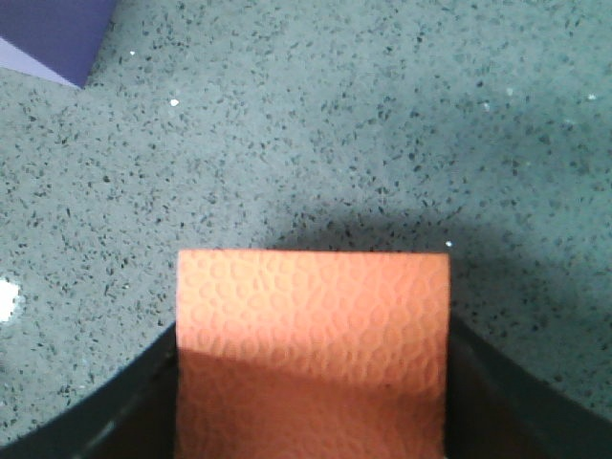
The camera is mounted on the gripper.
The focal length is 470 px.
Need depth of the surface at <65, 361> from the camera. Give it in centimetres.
18.9 cm

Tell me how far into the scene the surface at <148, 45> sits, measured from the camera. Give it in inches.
8.1 in

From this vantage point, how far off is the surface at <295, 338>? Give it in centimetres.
10.7 cm

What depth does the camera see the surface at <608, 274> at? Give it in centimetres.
15.8 cm

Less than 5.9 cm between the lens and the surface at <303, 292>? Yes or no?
no

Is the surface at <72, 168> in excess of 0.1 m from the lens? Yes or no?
yes

